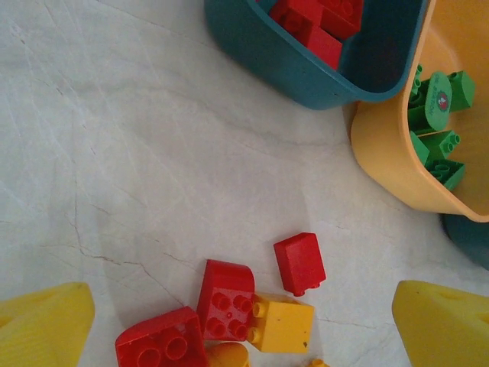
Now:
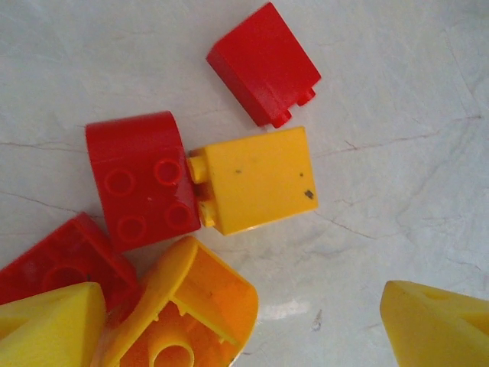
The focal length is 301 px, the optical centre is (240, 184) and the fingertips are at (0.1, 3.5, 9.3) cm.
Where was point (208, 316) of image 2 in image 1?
out of view
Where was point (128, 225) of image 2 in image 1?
[214, 326]
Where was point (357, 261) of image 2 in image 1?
out of view
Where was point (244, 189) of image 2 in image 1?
[278, 330]
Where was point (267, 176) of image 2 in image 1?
[290, 327]
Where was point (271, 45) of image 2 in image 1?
[308, 254]
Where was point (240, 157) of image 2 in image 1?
[282, 312]
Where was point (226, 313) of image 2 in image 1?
out of view
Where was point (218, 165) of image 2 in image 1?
[271, 313]
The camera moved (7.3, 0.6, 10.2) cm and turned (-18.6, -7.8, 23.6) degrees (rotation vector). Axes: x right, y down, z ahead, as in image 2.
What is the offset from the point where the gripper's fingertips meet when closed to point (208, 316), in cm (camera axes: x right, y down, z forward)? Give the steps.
In image 1: out of view, so can't triangulate
Depth by eye ≈ 9.2 cm
Right of the camera = (x − centre x) × depth ÷ focal length = (208 − 240) × 9.2 ÷ 301 = -1.0 cm
Down from the camera = (y − centre y) × depth ÷ focal length = (316 − 184) × 9.2 ÷ 301 = 4.0 cm
From the fingertips = (right, down, depth) − fingertips = (-1.0, 4.0, 9.2) − (0.1, 3.5, 9.3) = (-1.1, 0.5, -0.1) cm
Between the fingers? yes
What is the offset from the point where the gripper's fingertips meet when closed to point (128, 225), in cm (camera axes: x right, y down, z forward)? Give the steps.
In image 1: (214, 326)
Lens distortion: small
With the camera's turn undone = (214, 326) rotated by (18.6, 7.8, -23.6) degrees = (290, 213)
Shift in x = 290 − 128 = 162 px
Pixels from centre = 290 − 240 = 50 px
Depth = (focal length × move right − pixels from centre × move ahead) ÷ shift = (301 × 7.3 − 50 × 10.2) ÷ 162 = (2197.3 − 510) ÷ 162 = 1687.3 ÷ 162 = 10.4 cm
Right of the camera = (x − centre x) × depth ÷ focal length = (128 − 240) × 10.4 ÷ 301 = -3.9 cm
Down from the camera = (y − centre y) × depth ÷ focal length = (225 − 184) × 10.4 ÷ 301 = 1.4 cm
From the fingertips = (right, down, depth) − fingertips = (-3.9, 1.4, 10.4) − (0.1, 3.5, 9.3) = (-4.0, -2.1, 1.1) cm
Between the fingers? no
